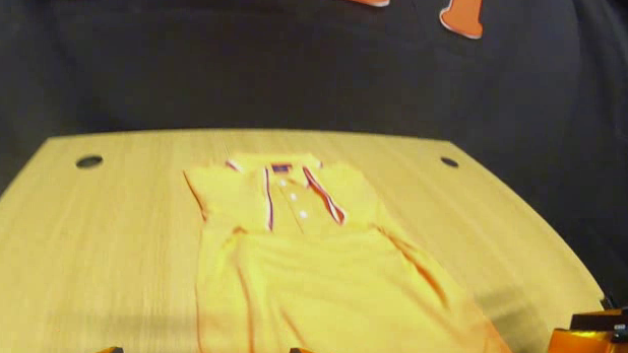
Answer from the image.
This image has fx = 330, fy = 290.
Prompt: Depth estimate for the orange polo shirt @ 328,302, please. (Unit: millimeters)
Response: Approximately 256 mm.

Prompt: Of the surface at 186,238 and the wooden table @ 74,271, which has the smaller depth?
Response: The wooden table @ 74,271.

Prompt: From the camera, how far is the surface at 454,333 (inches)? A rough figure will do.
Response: Approximately 10 in.

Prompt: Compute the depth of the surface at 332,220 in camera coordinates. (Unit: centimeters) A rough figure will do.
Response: Approximately 37 cm.

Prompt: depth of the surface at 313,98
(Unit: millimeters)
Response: Approximately 783 mm.

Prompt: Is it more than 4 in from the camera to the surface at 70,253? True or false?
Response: True.

